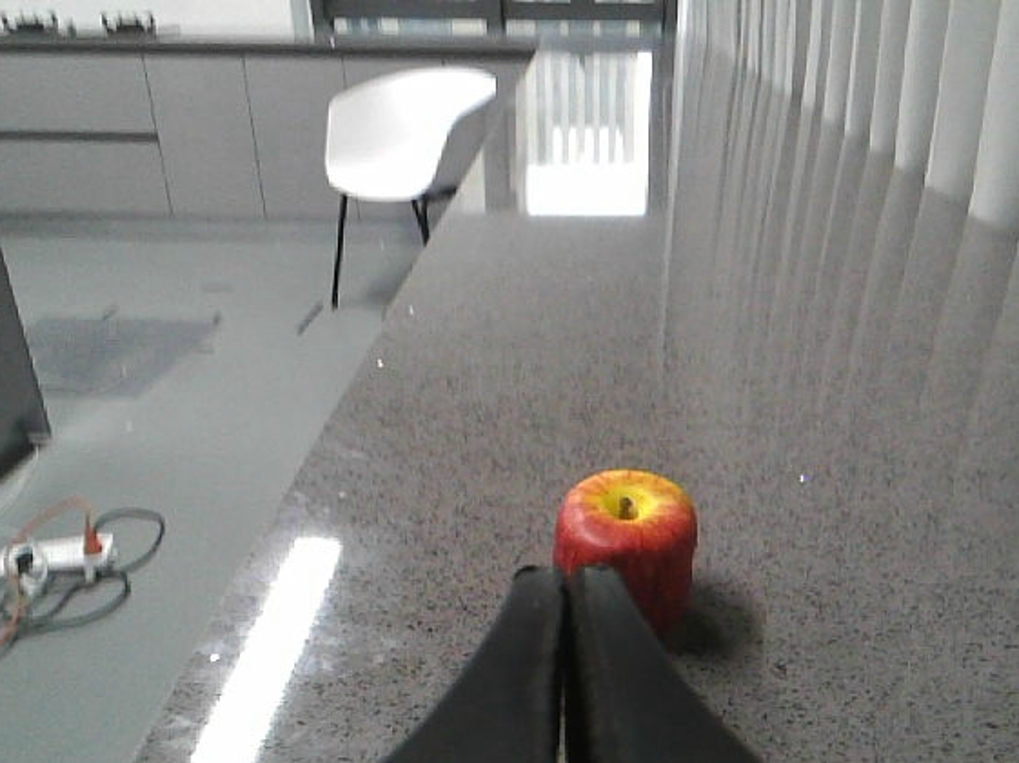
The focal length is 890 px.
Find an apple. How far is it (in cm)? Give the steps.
Location: (625, 518)
Edge pixels: (567, 493), (691, 575)
Size in pixels = √((691 − 567)² + (575 − 493)²) = 149 px
True size ≈ 6.5 cm
Distance = focal length × true size ÷ size in pixels = 890 × 6.5 ÷ 149 = 38.8 cm
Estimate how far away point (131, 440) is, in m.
2.336
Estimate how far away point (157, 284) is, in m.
3.456
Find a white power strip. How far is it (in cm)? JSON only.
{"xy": [64, 554], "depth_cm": 183.5}
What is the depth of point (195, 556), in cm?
188.8
